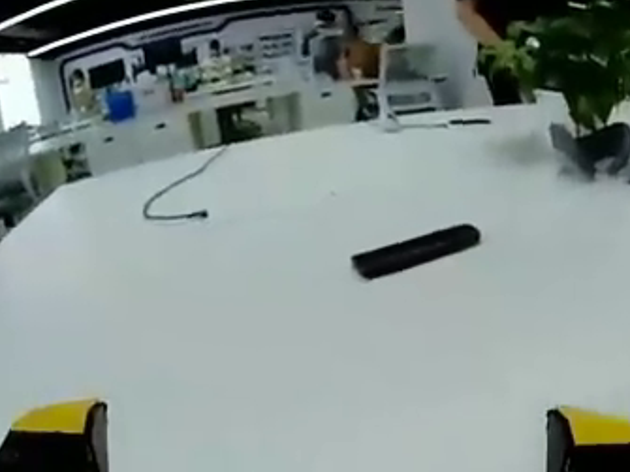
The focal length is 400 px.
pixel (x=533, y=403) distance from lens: 226 millimeters
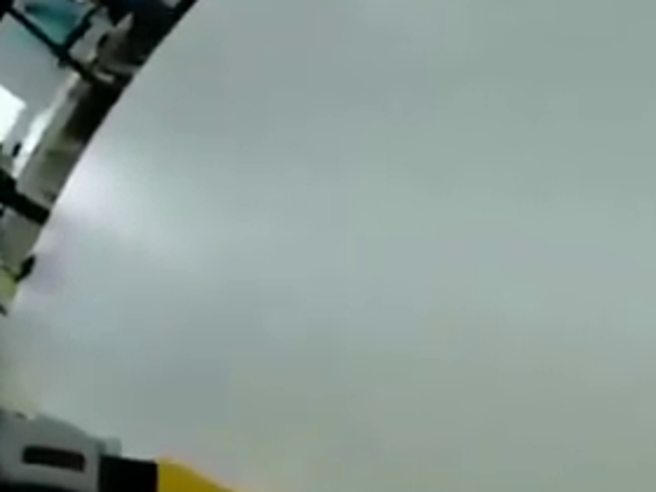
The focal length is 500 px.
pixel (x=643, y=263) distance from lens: 136 millimeters
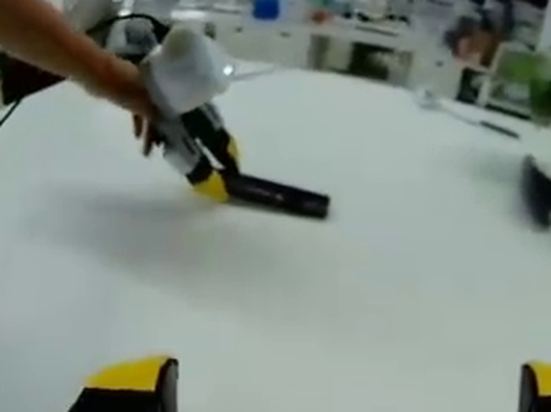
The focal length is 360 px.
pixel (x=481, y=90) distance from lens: 2173 millimeters
